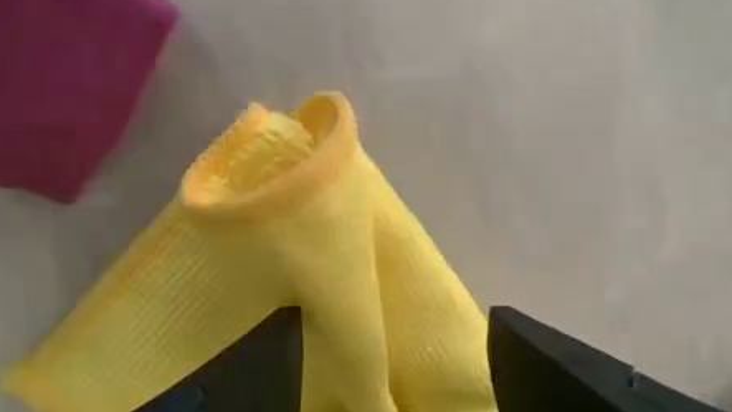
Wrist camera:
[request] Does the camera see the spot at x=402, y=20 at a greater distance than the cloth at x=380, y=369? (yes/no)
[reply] Yes.
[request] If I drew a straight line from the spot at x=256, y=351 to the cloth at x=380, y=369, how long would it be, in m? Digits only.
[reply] 0.044
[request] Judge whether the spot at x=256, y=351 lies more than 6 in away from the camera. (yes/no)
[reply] No.
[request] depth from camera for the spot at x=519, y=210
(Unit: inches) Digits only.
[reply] 6.1
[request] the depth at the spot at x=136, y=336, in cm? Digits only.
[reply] 11.5
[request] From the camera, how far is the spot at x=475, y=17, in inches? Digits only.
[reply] 5.6
